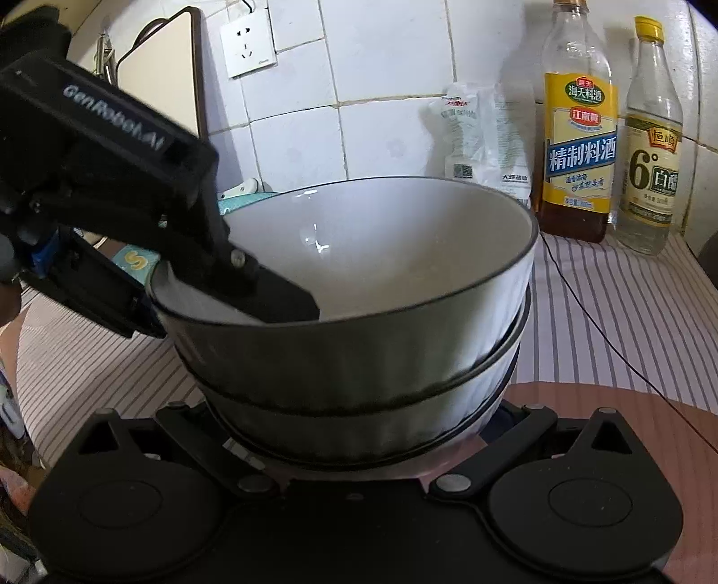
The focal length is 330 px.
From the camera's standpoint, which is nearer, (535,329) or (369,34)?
(535,329)

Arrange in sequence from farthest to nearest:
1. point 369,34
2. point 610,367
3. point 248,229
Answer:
point 369,34 → point 610,367 → point 248,229

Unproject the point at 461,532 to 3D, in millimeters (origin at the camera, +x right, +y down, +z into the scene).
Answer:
(18, 36, 44)

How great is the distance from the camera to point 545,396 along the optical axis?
14.6cm

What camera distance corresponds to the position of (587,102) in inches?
7.50

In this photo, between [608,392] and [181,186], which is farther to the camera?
[608,392]

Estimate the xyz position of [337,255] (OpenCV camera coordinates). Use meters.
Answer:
(-0.007, -0.024, 0.143)

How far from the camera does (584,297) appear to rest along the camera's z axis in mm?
201

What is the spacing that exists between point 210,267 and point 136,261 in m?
0.267

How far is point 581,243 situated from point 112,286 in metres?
0.353

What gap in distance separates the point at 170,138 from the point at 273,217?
0.077 m

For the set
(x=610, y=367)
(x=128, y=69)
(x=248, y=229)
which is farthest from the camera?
(x=128, y=69)

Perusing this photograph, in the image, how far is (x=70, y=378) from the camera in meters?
0.205

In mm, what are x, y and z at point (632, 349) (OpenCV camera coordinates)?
(178, 25, 154)

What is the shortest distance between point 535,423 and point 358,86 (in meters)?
0.396

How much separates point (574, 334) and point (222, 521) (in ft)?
0.687

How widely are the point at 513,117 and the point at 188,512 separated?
0.381m

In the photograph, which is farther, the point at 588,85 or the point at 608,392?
the point at 588,85

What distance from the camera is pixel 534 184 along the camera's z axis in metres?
0.285

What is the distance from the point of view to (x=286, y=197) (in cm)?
13.2

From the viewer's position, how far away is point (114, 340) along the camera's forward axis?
240mm

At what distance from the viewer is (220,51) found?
0.352m

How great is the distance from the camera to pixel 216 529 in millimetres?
42
